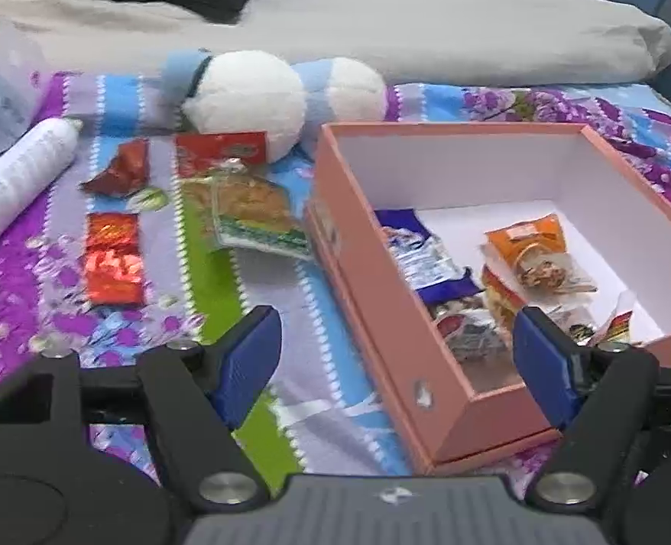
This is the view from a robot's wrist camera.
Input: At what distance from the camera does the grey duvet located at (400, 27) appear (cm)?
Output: 84.3 cm
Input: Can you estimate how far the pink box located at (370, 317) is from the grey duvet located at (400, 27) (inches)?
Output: 22.6 in
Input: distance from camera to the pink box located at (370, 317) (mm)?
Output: 461 mm
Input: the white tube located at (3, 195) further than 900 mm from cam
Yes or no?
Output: No
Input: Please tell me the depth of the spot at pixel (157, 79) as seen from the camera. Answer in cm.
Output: 65.6 cm
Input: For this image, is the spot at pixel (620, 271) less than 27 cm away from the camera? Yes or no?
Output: No
